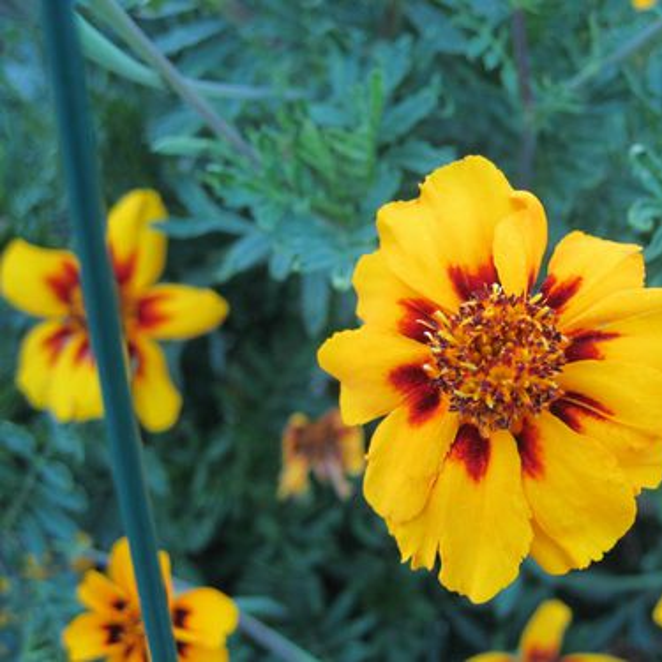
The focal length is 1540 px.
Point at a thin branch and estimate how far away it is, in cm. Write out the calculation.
Position in the image: (525, 97)
Edges: (519, 9), (528, 184)
Span in pixels = √((528 - 519)² + (184 - 9)²) = 175 px
Actual span ≈ 2.5 cm
Depth = focal length × actual span / span in pixels = 1540 × 2.5 / 175 = 22.0 cm
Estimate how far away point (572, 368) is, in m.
0.17
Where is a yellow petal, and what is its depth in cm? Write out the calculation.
Position in the image: (472, 518)
Edges: (458, 592), (493, 435)
Span in pixels = √((493 - 458)² + (592 - 435)²) = 161 px
Actual span ≈ 1.7 cm
Depth = focal length × actual span / span in pixels = 1540 × 1.7 / 161 = 16.3 cm
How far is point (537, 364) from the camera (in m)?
0.17
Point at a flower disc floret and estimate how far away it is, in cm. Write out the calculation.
Position in the image: (496, 359)
Edges: (481, 431), (511, 295)
Span in pixels = √((511 - 481)² + (431 - 295)²) = 139 px
Actual span ≈ 1.6 cm
Depth = focal length × actual span / span in pixels = 1540 × 1.6 / 139 = 17.7 cm
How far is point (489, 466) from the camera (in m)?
0.17
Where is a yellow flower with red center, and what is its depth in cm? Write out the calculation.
Position in the image: (509, 380)
Edges: (466, 157), (548, 571)
Span in pixels = √((548 - 466)² + (571 - 157)²) = 422 px
Actual span ≈ 4.6 cm
Depth = focal length × actual span / span in pixels = 1540 × 4.6 / 422 = 16.8 cm
